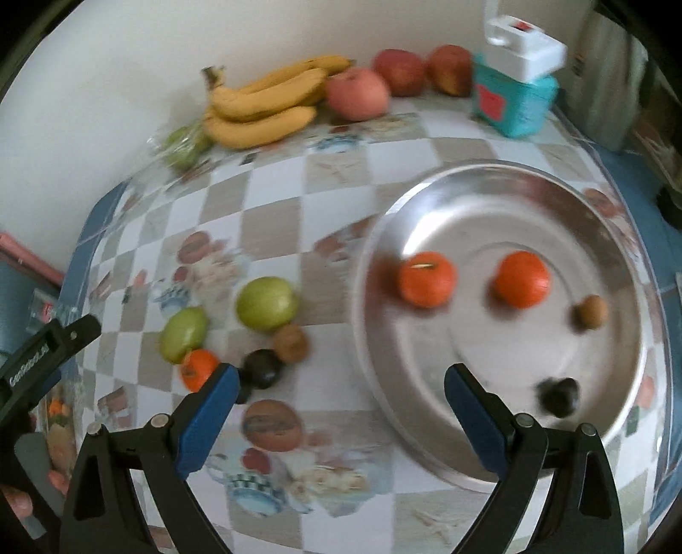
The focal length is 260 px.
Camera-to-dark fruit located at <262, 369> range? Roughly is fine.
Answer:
16 centimetres
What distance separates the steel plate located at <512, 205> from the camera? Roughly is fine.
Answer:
17 centimetres
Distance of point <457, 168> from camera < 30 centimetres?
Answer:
yes
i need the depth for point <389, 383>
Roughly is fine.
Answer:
14 centimetres
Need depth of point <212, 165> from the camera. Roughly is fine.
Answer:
30 centimetres
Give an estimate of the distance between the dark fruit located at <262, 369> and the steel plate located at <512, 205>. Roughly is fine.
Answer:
23 centimetres
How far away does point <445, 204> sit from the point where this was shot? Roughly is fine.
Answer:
18 centimetres
